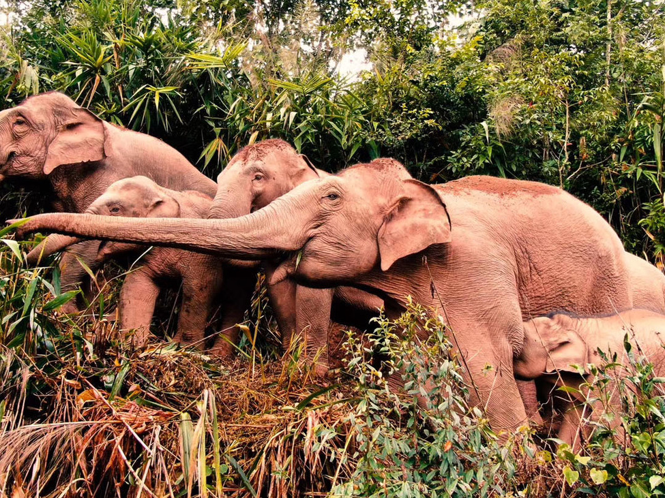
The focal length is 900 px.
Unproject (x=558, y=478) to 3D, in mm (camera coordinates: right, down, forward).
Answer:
(955, 969, 3768)

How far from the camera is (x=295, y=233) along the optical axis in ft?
14.6

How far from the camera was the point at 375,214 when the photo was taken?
4.66 m

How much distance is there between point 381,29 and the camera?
9.79 meters

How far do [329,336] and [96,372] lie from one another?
2.36 meters

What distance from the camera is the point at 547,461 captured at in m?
3.78

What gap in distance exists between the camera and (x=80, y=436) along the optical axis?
3.94m

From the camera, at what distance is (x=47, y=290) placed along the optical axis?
470 cm

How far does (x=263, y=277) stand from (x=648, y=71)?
4.24m

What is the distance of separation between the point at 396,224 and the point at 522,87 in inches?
139

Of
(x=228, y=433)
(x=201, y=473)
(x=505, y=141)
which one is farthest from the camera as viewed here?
(x=505, y=141)

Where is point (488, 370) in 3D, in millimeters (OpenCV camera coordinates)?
(786, 615, 4505)

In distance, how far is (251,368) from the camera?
5011mm

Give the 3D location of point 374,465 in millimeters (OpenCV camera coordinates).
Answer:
(166, 863, 3568)

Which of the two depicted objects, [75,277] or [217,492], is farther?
[75,277]

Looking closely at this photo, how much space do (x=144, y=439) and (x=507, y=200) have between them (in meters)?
2.45

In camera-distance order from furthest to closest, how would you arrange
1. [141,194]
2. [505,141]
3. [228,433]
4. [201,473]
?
[505,141], [141,194], [228,433], [201,473]

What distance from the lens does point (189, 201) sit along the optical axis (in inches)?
245

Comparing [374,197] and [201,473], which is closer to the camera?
[201,473]

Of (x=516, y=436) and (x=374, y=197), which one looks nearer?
(x=516, y=436)

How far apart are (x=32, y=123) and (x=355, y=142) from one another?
2.69m

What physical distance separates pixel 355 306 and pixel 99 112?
3.62 metres

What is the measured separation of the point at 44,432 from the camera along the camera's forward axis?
3938mm
